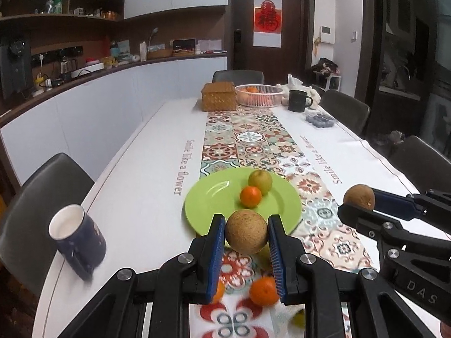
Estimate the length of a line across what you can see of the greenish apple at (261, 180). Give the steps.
True size: about 4.8 cm
Endpoints: (251, 173), (271, 187)
Apparent size = sqrt((271 - 251)^2 + (187 - 173)^2) = 24 px
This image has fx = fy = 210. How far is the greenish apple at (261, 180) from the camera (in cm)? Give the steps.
Distance from the camera = focal length * true size / apparent size = 210 * 4.8 / 24 = 42.0 cm
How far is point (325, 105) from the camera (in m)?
0.99
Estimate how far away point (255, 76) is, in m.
1.34
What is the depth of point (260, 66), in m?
2.21
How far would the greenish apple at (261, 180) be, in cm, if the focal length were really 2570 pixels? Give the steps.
Distance from the camera = focal length * true size / apparent size = 2570 * 4.8 / 24 = 514.0 cm
